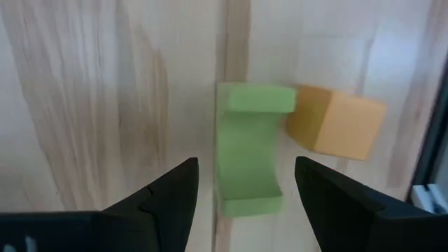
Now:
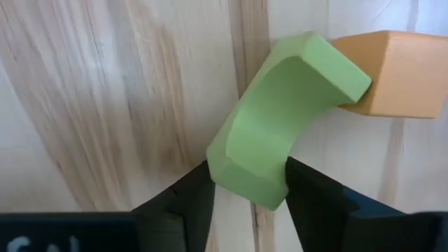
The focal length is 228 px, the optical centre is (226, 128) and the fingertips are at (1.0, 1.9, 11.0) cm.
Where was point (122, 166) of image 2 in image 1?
[105, 165]
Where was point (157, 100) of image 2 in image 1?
[144, 116]
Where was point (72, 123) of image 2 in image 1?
[66, 122]
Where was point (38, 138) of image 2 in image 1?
[33, 129]
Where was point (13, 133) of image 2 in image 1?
[12, 122]
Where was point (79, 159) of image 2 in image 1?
[67, 154]
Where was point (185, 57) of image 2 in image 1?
[174, 84]
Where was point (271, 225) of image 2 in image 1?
[228, 232]
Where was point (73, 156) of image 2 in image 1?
[62, 150]
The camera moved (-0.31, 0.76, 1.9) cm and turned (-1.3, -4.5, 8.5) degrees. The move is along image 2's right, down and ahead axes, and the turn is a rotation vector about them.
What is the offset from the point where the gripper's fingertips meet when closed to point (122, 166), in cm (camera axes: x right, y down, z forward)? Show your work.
In image 1: (105, 165)
Lens distortion: small
Corrected for the turn = (105, 165) rotated by (1.3, 4.5, -8.5) degrees = (133, 174)
Parallax in x = 133 - 122 = 11 px
Pixels from centre = 133 - 226 = -93 px
Depth = (focal length * move right - pixels from centre * move ahead) / parallax = (228 * (-0.31) - (-93) * 1.9) / 11 = (-70.68 - (-176.7)) / 11 = 106.02 / 11 = 9.6 cm
Right of the camera = (x - centre x) * depth / focal length = (122 - 226) * 9.6 / 228 = -4.4 cm
Down from the camera = (y - centre y) * depth / focal length = (166 - 128) * 9.6 / 228 = 1.6 cm
From the fingertips = (right, down, depth) - fingertips = (-4.4, 1.6, 9.6) - (1.0, 1.9, 11.0) = (-5.4, -0.3, -1.4) cm
Would closing now pinch that exact spot? no
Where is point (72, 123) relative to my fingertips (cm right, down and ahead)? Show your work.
In image 1: (66, 122)
Lens distortion: small
Corrected for the turn = (66, 122) rotated by (1.3, 4.5, -8.5) degrees = (92, 139)
Parallax in x = 92 - 72 = 20 px
Pixels from centre = 92 - 226 = -134 px
Depth = (focal length * move right - pixels from centre * move ahead) / parallax = (228 * (-0.31) - (-134) * 1.9) / 20 = (-70.68 - (-254.6)) / 20 = 183.92 / 20 = 9.2 cm
Right of the camera = (x - centre x) * depth / focal length = (72 - 226) * 9.2 / 228 = -6.2 cm
Down from the camera = (y - centre y) * depth / focal length = (123 - 128) * 9.2 / 228 = -0.2 cm
From the fingertips = (right, down, depth) - fingertips = (-6.2, -0.2, 9.2) - (1.0, 1.9, 11.0) = (-7.2, -2.1, -1.8) cm
Would closing now pinch that exact spot? no
